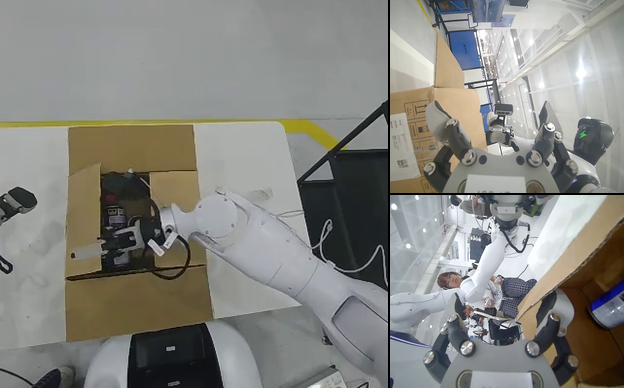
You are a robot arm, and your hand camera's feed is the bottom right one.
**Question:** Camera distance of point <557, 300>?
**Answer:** 79 mm from the camera.

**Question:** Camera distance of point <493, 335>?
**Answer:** 1441 mm from the camera.

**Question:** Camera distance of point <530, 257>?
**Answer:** 513 mm from the camera.

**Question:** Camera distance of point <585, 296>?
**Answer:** 225 mm from the camera.

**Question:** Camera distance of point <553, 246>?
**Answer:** 360 mm from the camera.

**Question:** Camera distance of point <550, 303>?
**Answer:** 85 mm from the camera.

